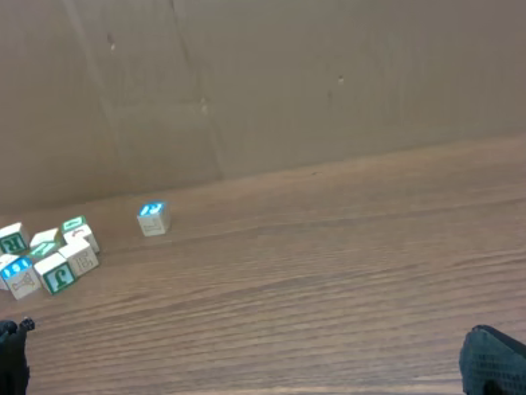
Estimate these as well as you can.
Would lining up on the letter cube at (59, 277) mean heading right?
no
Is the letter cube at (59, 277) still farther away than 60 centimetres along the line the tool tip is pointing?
no
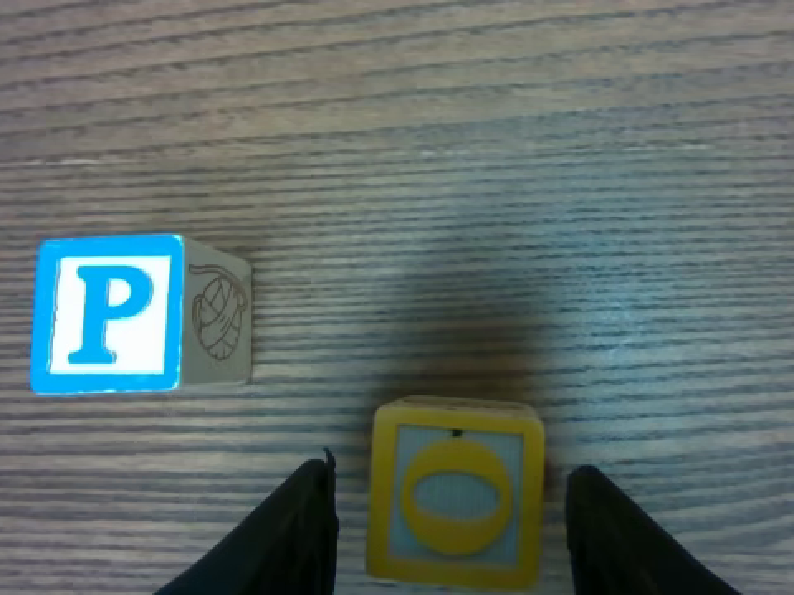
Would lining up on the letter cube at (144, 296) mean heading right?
no
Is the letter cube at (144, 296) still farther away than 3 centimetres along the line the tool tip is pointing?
no
